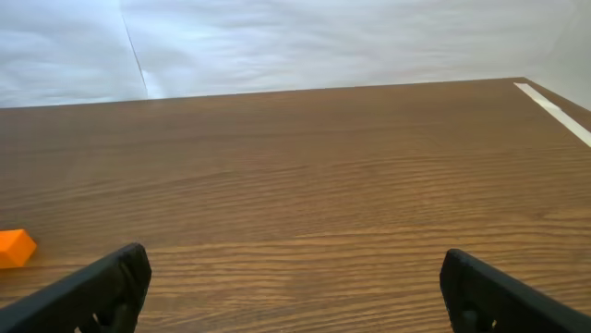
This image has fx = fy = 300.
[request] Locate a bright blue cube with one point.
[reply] Not visible.
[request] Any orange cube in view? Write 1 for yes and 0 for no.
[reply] 1
